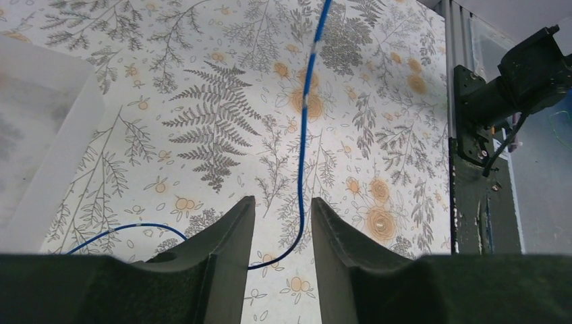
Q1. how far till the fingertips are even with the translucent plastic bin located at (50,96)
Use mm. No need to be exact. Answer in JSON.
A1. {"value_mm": 133}

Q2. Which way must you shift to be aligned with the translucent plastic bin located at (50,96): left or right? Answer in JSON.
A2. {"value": "left"}

